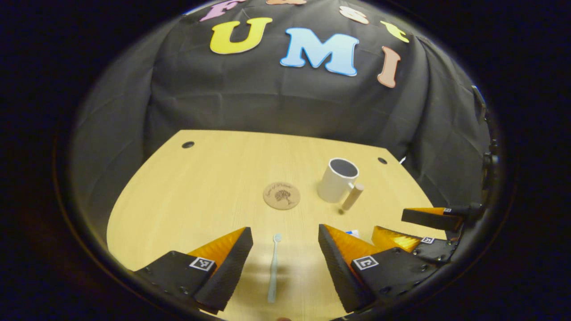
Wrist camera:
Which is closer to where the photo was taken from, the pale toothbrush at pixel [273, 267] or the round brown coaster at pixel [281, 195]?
pale toothbrush
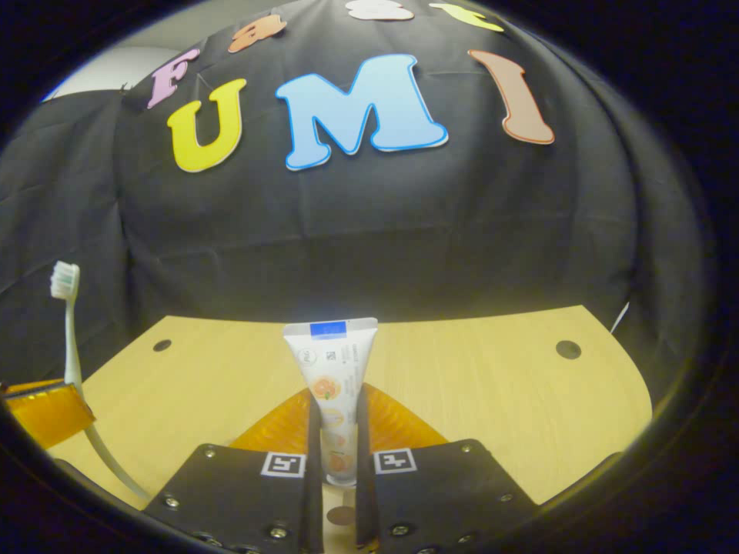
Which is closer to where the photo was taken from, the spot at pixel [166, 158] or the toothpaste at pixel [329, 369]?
toothpaste at pixel [329, 369]
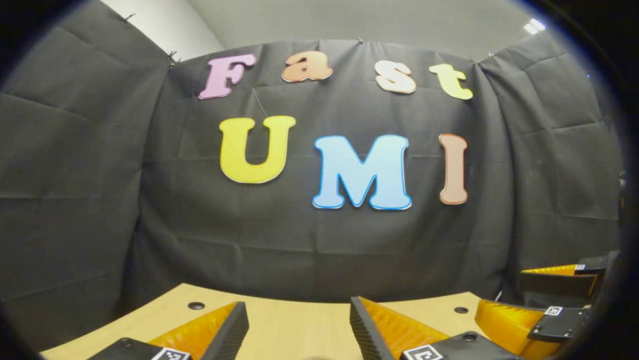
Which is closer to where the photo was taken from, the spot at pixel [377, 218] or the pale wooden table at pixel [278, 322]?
pale wooden table at pixel [278, 322]
